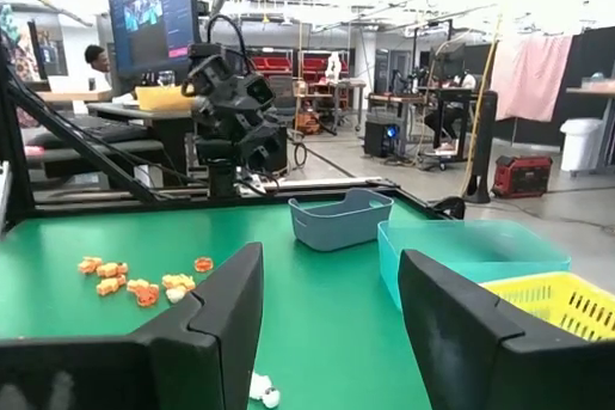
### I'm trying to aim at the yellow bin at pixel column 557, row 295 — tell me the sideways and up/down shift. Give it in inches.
right: 10.1 in, then down: 6.7 in

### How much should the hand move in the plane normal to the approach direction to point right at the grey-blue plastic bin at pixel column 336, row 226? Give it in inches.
right: 1.9 in, then down: 6.8 in

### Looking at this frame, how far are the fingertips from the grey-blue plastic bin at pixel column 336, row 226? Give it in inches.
roughly 17.4 in

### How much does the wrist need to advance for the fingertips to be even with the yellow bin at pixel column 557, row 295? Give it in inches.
roughly 9.2 in

